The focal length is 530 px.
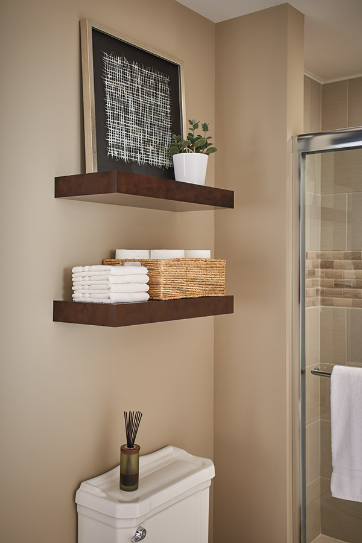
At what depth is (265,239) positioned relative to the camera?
224cm

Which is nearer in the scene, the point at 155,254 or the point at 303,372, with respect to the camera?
the point at 155,254

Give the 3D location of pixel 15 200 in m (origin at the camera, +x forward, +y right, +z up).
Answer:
(1.54, -0.48, 0.21)

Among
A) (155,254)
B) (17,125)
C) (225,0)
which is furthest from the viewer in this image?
(225,0)

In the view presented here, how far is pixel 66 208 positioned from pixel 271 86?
1.07m

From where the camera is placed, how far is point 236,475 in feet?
7.63

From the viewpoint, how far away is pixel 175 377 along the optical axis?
2.19m

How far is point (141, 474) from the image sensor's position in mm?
1889

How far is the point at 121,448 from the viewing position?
1722mm

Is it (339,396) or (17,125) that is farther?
(339,396)

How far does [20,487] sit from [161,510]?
460 millimetres

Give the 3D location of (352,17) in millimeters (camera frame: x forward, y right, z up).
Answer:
(2273, 738, 1094)

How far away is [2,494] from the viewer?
1.51 m

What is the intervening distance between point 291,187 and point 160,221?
56 centimetres

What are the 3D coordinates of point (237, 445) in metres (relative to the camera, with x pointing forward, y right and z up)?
(2.33, 0.25, -0.77)

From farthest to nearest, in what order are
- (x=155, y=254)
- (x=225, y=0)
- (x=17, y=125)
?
(x=225, y=0) → (x=155, y=254) → (x=17, y=125)

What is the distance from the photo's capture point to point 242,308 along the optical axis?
231 cm

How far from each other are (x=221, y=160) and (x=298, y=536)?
163 cm

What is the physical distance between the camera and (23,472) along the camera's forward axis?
1567 millimetres

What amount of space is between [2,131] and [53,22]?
0.42m

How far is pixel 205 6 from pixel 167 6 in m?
0.18

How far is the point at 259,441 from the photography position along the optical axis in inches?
88.4

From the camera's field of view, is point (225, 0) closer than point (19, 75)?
No
